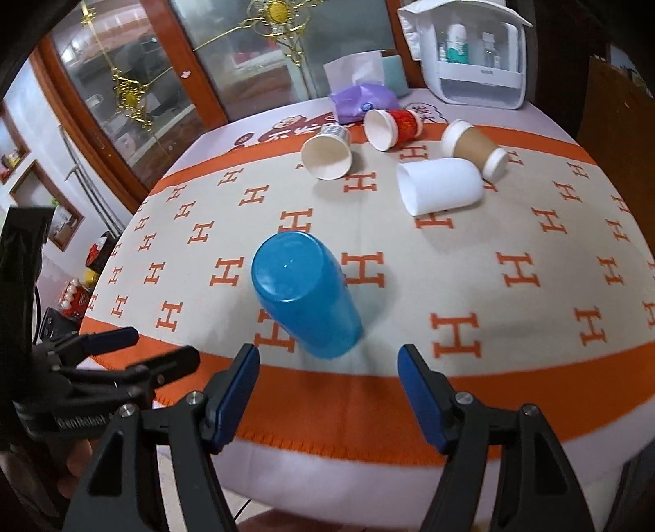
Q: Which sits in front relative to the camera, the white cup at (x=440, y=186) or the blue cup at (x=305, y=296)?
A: The blue cup.
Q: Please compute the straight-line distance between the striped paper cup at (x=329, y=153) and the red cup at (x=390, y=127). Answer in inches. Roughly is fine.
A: 4 inches.
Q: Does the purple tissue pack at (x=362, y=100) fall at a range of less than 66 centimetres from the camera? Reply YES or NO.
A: YES.
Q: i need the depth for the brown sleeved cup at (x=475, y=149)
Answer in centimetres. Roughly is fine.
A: 26 centimetres.
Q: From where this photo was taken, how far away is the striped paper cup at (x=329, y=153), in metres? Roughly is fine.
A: 0.33 metres.
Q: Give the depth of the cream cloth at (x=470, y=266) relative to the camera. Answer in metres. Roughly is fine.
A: 0.23 metres.
